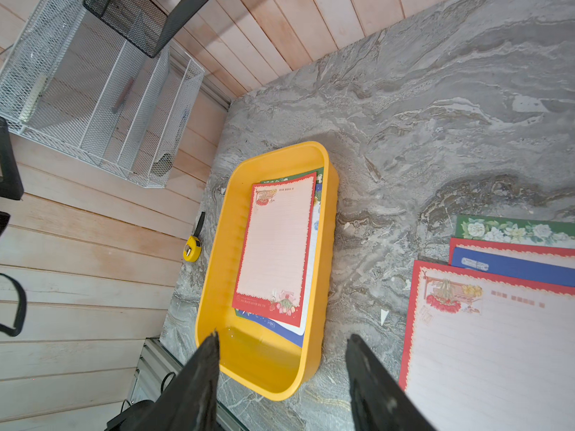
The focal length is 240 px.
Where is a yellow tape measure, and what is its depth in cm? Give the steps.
Pixel: (193, 247)
Opposite edges: (190, 261), (198, 219)
Apparent size = √((198 − 190)² + (261 − 219)²) = 43 px
Real size ≈ 11.5 cm
Depth = focal length × real size / apparent size = 240 × 11.5 / 43 = 64.2 cm
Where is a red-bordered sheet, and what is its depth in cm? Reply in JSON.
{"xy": [270, 284], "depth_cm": 44.6}
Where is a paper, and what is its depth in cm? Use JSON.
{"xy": [521, 355], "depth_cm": 22.9}
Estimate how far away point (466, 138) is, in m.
0.32
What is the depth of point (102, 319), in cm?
59.5
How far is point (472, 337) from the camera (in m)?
0.26
